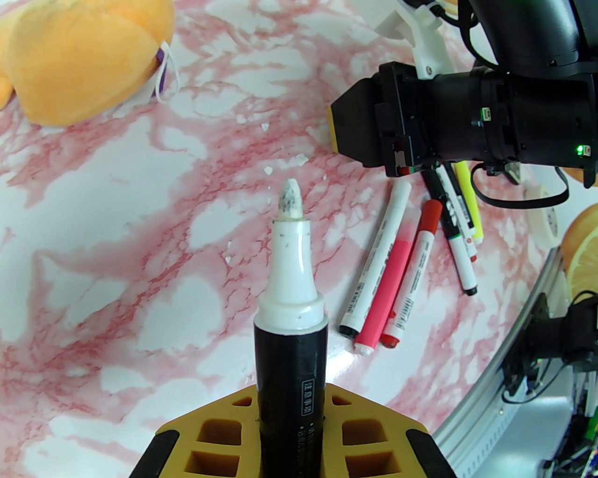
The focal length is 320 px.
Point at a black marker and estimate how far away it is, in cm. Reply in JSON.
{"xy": [289, 322], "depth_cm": 5.5}
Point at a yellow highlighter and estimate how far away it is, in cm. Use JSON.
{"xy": [474, 211], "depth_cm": 30.6}
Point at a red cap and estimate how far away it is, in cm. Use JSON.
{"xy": [432, 208], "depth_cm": 27.2}
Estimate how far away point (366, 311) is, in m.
0.214
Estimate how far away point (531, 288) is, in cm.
37.9
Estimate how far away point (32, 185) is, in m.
0.147
